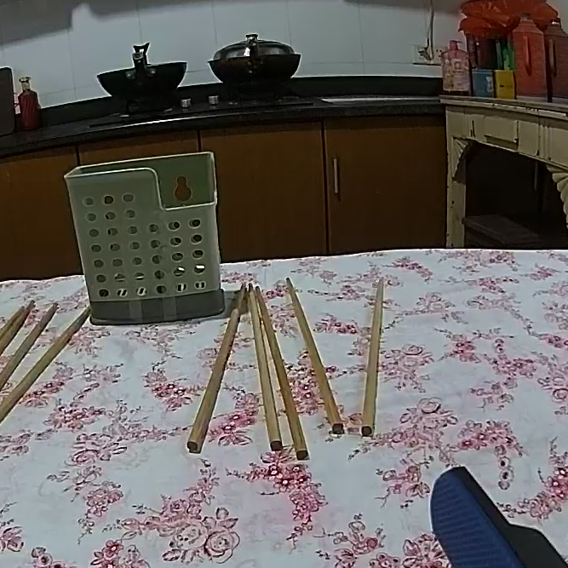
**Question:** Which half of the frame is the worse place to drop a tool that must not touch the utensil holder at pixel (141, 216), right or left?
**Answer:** left

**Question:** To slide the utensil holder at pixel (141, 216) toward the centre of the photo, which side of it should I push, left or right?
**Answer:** left

